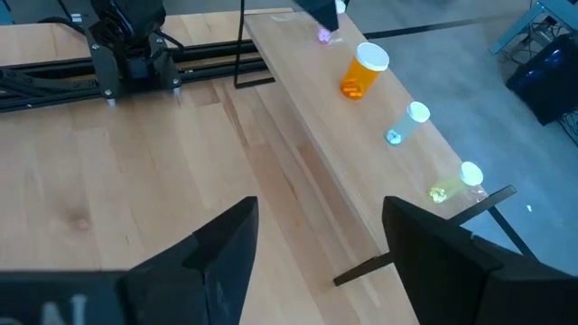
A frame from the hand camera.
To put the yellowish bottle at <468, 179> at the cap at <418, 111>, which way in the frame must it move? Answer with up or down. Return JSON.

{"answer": "up"}

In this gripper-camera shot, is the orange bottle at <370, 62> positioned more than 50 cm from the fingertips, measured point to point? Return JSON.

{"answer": false}

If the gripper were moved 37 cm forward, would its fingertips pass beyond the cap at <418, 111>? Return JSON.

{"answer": true}

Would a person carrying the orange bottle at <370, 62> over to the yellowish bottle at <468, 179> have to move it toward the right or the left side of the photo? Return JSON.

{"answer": "right"}

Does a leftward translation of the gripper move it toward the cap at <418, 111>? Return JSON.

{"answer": false}

